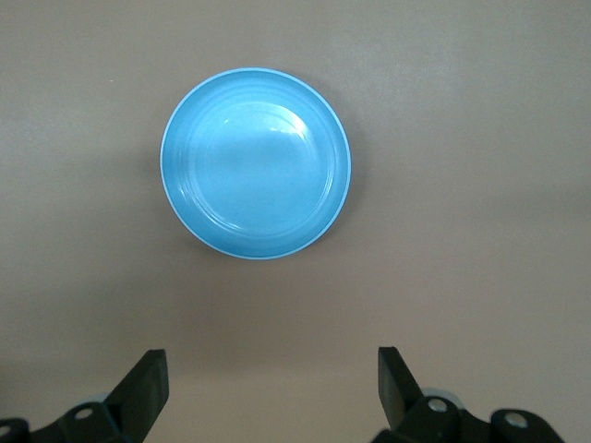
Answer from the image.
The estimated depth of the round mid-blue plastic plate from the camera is 38.4 cm.
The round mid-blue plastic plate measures 19.6 cm across.
